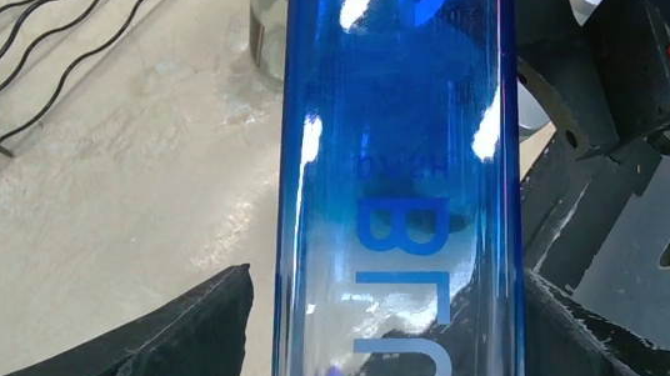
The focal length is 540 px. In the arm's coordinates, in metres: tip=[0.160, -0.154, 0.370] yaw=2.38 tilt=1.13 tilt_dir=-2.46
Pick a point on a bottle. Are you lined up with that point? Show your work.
Bottle: pixel (398, 295)
Spot straight below the gripper: (379, 276)
Gap right in the image ≈ -0.004 m
Gap up in the image ≈ -0.008 m
Image right, in the arm's axes = (cos(yaw), sin(yaw)) = (cos(2.38), sin(2.38)) = (-0.724, 0.690)
Image up, in the arm's axes = (-sin(yaw), cos(yaw)) = (-0.690, -0.724)
Move = gap right * image right + gap up * image up = -0.004 * (-0.724, 0.690) + (-0.008) * (-0.690, -0.724) = (0.008, 0.003) m
Target = tip + move = (0.160, -0.154) + (0.008, 0.003) = (0.168, -0.151) m
Length of the move = sqrt(0.008^2 + 0.003^2) = 0.009 m
Lined up (within 0.02 m)? 0.009 < 0.02, so yes
